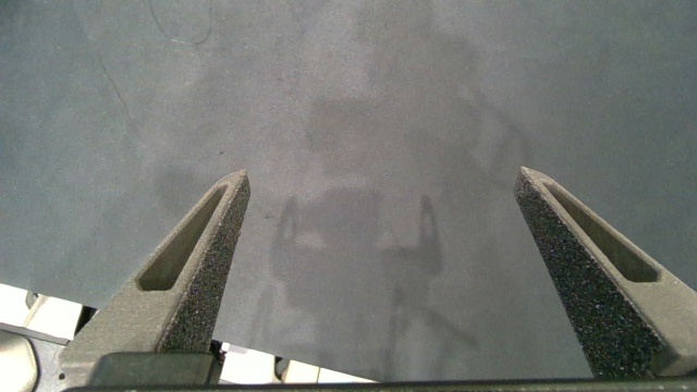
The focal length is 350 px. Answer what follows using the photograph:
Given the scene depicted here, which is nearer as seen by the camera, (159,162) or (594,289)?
(594,289)

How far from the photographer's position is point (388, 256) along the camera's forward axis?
0.275m

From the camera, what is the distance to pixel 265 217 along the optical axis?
270mm

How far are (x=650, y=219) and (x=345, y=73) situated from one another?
0.270 meters

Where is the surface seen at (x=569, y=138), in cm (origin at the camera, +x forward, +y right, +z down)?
(27.7, 17.0, -4.6)

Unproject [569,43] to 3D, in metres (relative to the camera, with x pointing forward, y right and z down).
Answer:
(0.273, 0.168, -0.120)

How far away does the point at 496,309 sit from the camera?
0.280 meters

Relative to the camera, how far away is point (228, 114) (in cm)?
26.5

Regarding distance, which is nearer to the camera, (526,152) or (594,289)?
(594,289)

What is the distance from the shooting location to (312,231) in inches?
10.69

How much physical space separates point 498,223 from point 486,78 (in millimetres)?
113

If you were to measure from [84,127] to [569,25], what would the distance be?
0.377 metres

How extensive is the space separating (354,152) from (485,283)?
0.146 m

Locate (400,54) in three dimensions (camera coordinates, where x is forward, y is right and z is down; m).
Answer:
(0.268, 0.036, -0.108)

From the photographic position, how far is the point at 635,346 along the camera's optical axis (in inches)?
2.85

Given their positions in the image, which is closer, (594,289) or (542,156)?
(594,289)

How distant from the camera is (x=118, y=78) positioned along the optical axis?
26.1 cm

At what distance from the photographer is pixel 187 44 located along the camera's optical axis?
262 millimetres

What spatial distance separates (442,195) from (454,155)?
0.032 meters

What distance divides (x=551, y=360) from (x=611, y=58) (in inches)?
9.66

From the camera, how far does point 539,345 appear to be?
283 millimetres
